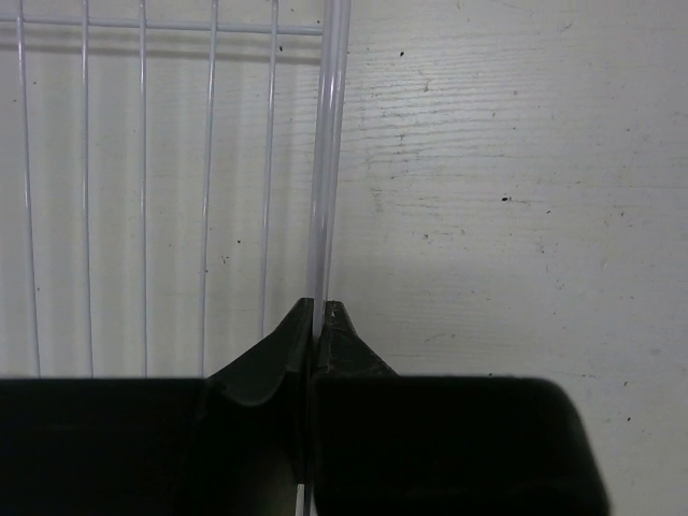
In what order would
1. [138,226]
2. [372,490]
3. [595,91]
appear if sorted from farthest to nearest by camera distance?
[138,226] > [595,91] > [372,490]

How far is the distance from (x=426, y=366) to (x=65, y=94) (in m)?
0.242

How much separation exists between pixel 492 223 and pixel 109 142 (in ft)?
0.677

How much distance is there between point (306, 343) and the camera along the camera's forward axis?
11.3 centimetres

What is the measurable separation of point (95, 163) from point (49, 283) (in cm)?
7.4

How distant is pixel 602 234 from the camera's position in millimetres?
211

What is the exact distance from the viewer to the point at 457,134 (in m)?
0.209

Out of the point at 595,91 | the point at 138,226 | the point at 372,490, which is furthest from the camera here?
the point at 138,226

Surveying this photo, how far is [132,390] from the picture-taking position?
0.110ft

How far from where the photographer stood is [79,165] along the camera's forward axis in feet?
0.747

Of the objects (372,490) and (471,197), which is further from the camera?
(471,197)

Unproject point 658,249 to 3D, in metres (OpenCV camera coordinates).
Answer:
(0.162, -0.006, 0.209)

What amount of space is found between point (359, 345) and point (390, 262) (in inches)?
4.93

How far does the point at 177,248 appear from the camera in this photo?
0.753 ft

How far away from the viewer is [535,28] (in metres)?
0.199

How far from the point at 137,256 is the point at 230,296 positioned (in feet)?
0.187

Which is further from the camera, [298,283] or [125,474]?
[298,283]

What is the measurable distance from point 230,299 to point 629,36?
9.29 inches

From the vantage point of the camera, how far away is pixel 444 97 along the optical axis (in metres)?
0.207

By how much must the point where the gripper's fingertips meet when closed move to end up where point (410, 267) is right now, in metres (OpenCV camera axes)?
(0.044, -0.014, 0.071)

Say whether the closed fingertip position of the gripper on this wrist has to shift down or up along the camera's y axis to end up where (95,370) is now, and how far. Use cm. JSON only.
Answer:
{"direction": "down", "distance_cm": 4.7}

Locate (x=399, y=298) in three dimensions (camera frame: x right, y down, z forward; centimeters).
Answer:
(3.4, 1.9, 22.4)

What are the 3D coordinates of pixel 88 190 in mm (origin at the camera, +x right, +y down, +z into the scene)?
(-135, -39, 229)

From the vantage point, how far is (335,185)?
0.217 meters

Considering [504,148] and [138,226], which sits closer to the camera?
[504,148]

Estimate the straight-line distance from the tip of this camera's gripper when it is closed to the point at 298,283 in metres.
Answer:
0.079

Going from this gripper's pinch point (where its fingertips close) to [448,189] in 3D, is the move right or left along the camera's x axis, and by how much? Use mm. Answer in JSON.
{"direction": "right", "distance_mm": 62}
